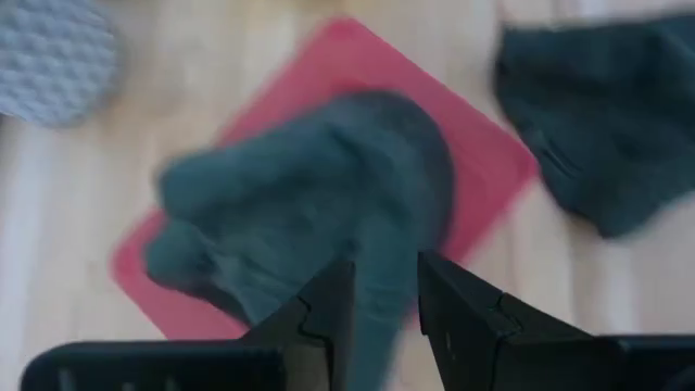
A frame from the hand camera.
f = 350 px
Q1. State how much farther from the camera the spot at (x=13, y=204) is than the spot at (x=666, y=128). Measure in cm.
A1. approx. 8.9 cm

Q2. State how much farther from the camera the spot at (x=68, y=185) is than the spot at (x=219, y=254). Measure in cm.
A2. approx. 13.2 cm

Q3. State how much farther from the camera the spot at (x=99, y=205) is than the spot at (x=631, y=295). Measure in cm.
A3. approx. 6.0 cm

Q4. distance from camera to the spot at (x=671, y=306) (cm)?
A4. approx. 25.8 cm

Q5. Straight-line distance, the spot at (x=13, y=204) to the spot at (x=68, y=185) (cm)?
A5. approx. 5.7 cm

